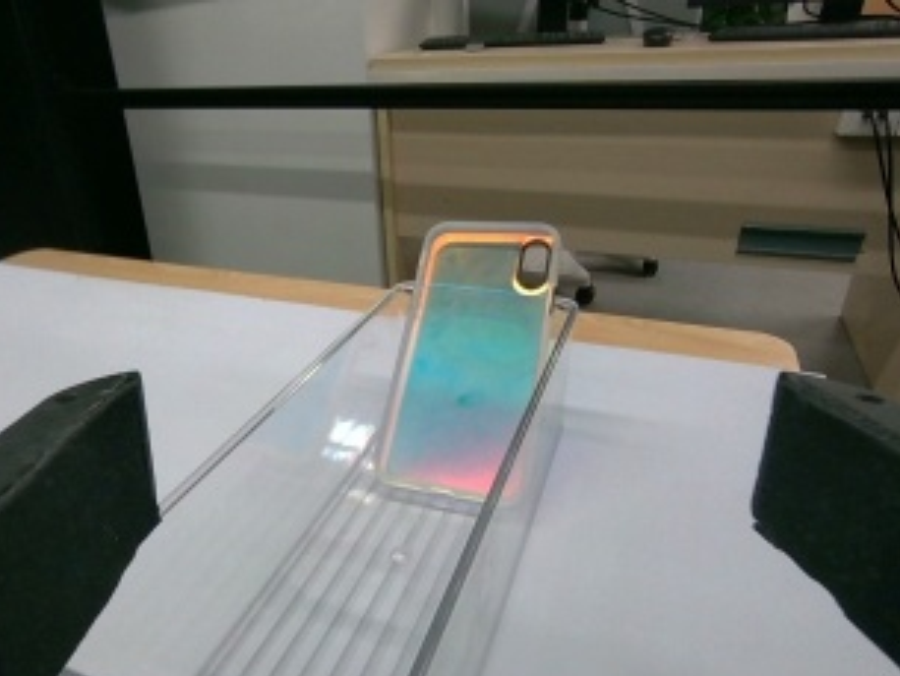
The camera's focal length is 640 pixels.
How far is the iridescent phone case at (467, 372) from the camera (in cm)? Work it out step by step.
True size ≈ 14.6 cm
Edge pixels: (442, 493), (500, 225)
Size in pixels = sqrt((500 - 442)^2 + (493 - 225)^2) = 274 px
Depth = focal length * true size / size in pixels = 640 * 14.6 / 274 = 34.1 cm
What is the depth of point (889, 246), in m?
1.196
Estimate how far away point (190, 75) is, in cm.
161.2
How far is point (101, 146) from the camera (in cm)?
158.4
